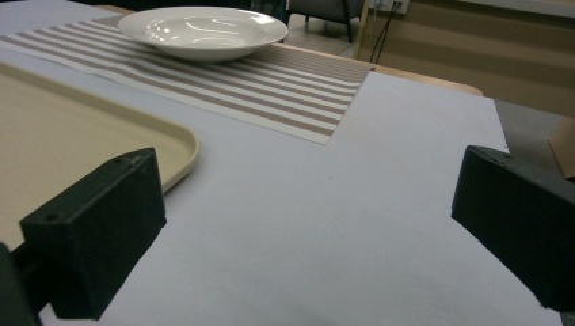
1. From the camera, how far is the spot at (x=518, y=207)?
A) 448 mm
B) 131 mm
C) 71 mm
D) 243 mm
C
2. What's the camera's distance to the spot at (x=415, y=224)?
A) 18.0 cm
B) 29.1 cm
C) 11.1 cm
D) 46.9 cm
A
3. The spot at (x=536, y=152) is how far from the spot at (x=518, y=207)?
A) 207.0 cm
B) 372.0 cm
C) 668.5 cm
A
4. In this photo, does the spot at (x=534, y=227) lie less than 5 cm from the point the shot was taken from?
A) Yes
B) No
B
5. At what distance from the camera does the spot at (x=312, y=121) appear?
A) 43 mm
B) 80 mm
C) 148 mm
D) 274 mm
D
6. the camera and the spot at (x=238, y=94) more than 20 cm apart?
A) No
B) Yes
B
